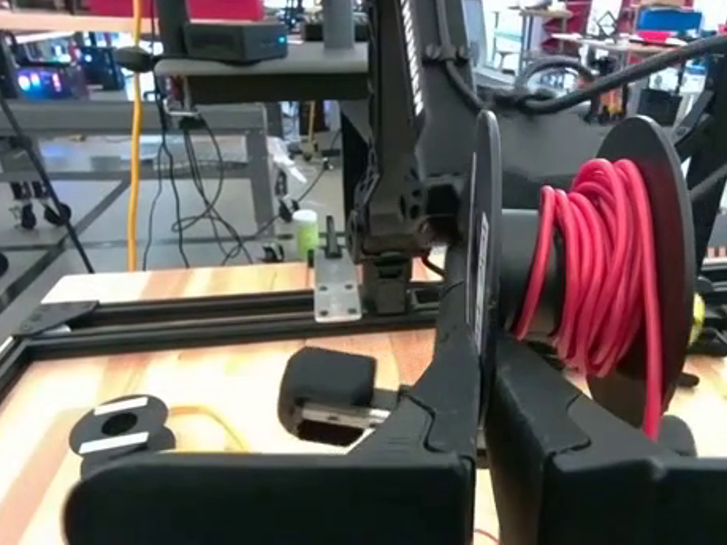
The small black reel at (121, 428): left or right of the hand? Left.
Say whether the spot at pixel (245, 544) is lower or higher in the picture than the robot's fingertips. The spot at pixel (245, 544) is lower in the picture.
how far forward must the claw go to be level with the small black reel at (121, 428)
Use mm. The small black reel at (121, 428): 229 millimeters.
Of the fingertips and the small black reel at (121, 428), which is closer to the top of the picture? The fingertips are nearer the top of the picture than the small black reel at (121, 428).
